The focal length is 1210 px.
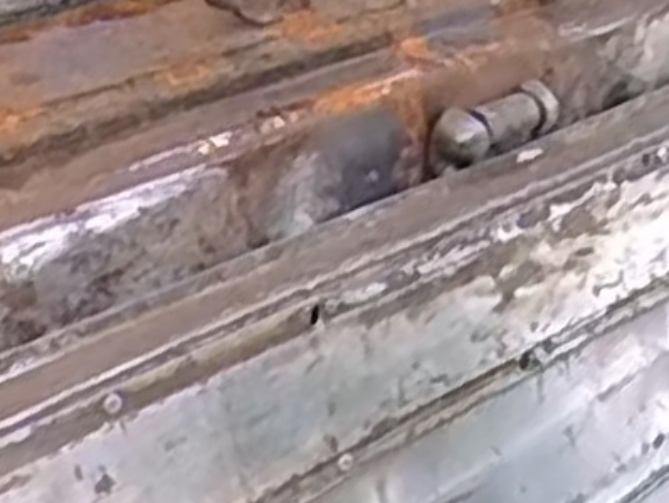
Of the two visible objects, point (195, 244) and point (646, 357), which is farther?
point (646, 357)

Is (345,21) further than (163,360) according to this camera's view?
Yes

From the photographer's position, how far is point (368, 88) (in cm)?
62.9

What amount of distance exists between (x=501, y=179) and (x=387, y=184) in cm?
6.2

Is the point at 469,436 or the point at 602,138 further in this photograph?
the point at 602,138

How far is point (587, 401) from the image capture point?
70.5cm

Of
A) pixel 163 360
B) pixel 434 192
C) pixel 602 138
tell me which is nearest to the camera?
pixel 163 360

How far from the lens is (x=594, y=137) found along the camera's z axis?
2.338 ft

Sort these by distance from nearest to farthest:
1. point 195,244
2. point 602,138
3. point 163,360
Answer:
1. point 163,360
2. point 195,244
3. point 602,138

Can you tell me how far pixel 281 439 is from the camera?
0.550 metres

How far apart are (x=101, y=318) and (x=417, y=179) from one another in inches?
8.30

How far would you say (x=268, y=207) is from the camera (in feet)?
1.962

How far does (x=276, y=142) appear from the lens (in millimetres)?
582

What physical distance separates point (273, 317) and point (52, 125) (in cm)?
13.5

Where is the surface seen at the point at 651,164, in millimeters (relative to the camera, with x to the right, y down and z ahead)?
(185, -52, 716)

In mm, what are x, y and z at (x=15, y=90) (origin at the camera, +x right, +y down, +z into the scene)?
(-153, -77, 568)

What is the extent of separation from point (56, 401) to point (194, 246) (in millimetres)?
124

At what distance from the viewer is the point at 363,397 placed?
580 mm

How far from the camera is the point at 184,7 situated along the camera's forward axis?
0.652m

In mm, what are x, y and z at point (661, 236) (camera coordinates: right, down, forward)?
(194, -10, 731)

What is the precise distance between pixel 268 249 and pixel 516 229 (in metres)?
0.140

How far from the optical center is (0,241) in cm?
50.1

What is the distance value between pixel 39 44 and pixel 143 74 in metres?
0.060
